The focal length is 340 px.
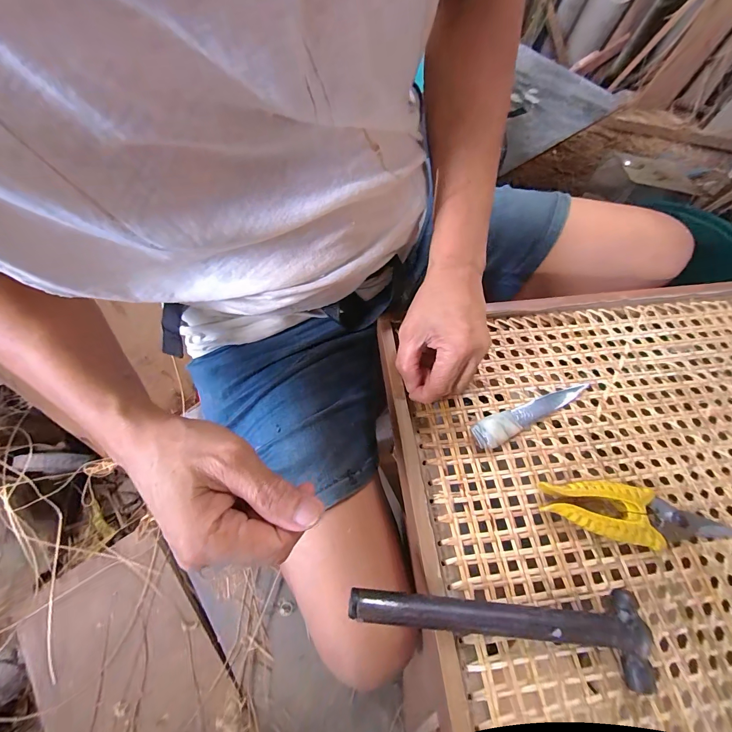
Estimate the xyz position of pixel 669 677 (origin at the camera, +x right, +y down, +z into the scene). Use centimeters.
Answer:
(22.5, 23.1, 25.1)

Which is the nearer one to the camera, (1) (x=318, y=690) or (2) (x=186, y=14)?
(2) (x=186, y=14)

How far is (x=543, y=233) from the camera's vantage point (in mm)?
414

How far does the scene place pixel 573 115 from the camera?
1052 mm

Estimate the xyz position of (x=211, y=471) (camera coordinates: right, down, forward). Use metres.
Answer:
(-0.084, 0.058, 0.185)

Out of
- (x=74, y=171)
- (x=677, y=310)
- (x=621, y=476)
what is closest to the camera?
(x=74, y=171)

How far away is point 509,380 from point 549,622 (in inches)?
8.02

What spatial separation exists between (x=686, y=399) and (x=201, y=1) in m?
0.491

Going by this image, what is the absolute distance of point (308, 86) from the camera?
7.29 inches

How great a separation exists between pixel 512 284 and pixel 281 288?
0.328 meters

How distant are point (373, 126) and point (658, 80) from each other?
2351mm

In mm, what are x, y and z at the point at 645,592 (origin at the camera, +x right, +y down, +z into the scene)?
(228, 186, 277)

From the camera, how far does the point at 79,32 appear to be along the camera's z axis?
133 millimetres

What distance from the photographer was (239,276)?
26.4 centimetres

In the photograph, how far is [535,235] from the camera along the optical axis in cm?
42.0

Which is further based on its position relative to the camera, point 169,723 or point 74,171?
point 169,723

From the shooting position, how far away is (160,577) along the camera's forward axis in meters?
0.643

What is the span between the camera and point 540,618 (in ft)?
0.807

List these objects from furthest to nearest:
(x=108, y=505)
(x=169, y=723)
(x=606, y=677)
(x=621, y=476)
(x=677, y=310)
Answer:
1. (x=108, y=505)
2. (x=169, y=723)
3. (x=677, y=310)
4. (x=621, y=476)
5. (x=606, y=677)

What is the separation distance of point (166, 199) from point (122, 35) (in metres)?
0.069

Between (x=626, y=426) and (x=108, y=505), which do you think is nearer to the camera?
(x=626, y=426)

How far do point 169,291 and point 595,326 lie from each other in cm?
43.6

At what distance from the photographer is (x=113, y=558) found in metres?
0.643
